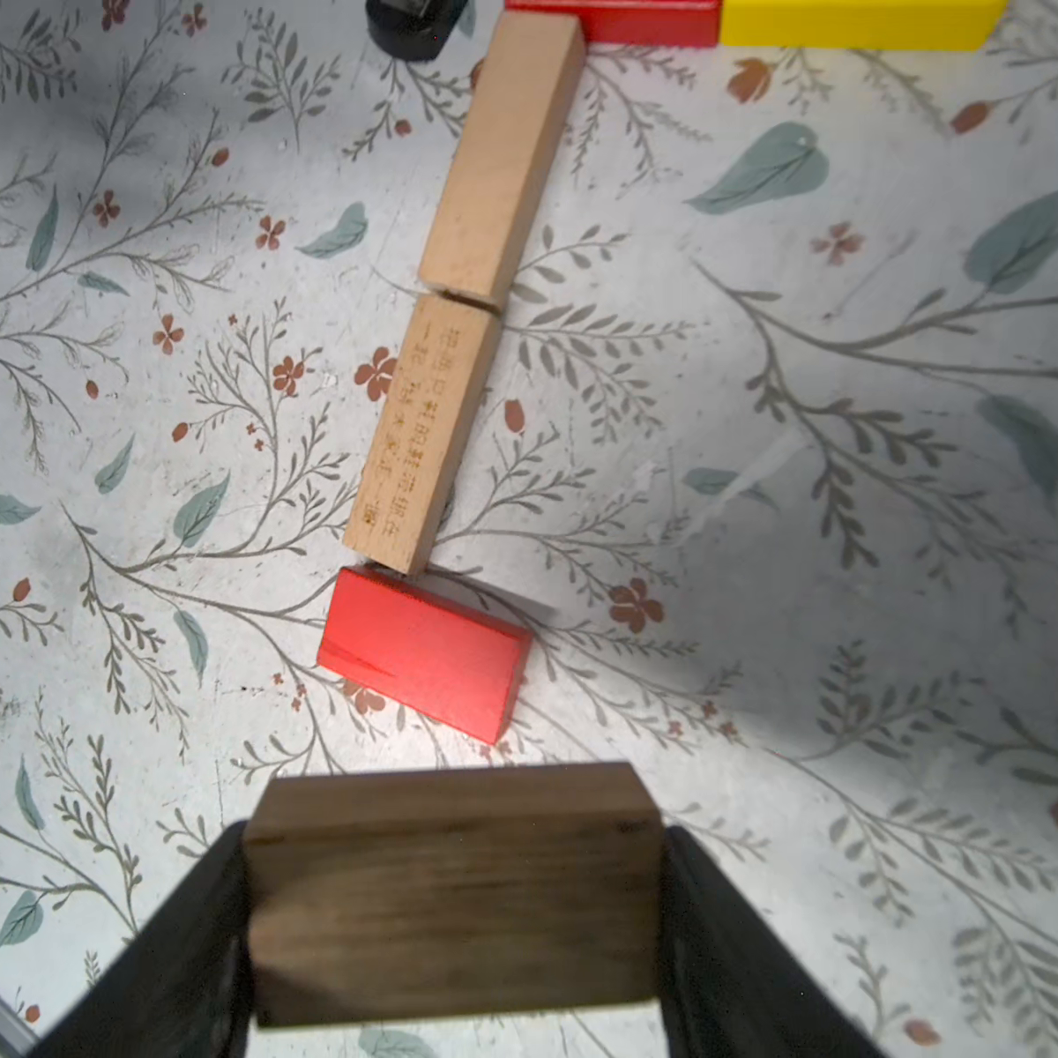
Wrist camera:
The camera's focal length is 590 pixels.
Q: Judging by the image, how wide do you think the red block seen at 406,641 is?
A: Roughly 3.1 centimeters
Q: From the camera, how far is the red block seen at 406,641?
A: Roughly 17.4 centimeters
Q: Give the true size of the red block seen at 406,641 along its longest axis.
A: Roughly 6.1 centimeters
